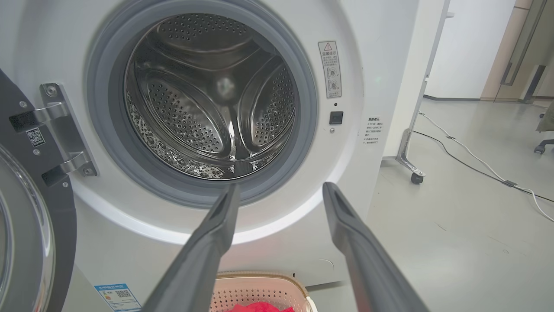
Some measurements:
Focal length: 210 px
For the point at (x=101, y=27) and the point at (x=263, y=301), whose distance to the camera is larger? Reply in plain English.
The point at (x=263, y=301) sits farther back.
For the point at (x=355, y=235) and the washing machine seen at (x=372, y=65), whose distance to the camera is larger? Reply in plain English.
The washing machine seen at (x=372, y=65) sits farther back.
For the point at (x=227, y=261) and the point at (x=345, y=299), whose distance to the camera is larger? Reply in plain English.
The point at (x=345, y=299) sits farther back.
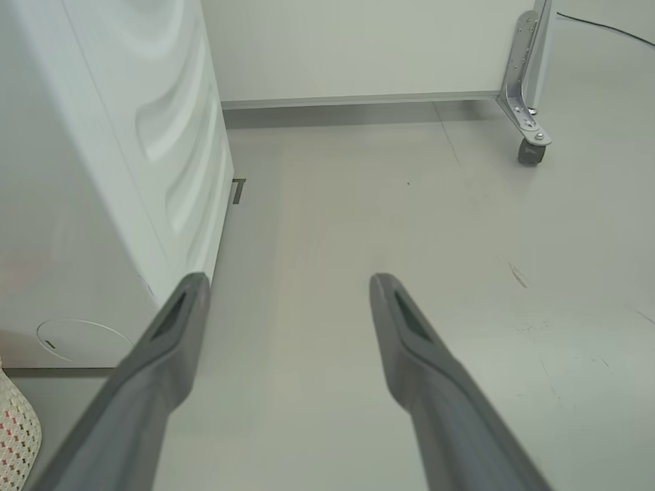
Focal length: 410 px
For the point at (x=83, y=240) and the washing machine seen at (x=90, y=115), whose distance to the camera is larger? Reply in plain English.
The point at (x=83, y=240) sits farther back.
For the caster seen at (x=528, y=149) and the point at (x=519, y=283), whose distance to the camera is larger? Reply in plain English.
The caster seen at (x=528, y=149) sits farther back.
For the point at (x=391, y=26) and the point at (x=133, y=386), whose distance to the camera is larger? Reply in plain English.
The point at (x=391, y=26) sits farther back.
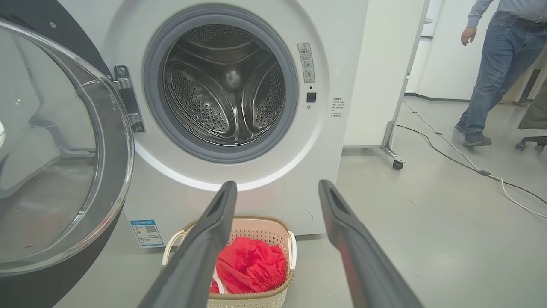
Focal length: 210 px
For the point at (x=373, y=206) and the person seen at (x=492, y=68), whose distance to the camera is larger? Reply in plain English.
The person seen at (x=492, y=68) sits farther back.
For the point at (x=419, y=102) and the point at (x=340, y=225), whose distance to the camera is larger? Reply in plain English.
The point at (x=419, y=102) sits farther back.
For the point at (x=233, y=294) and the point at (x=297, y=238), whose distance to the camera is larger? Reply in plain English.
The point at (x=297, y=238) sits farther back.
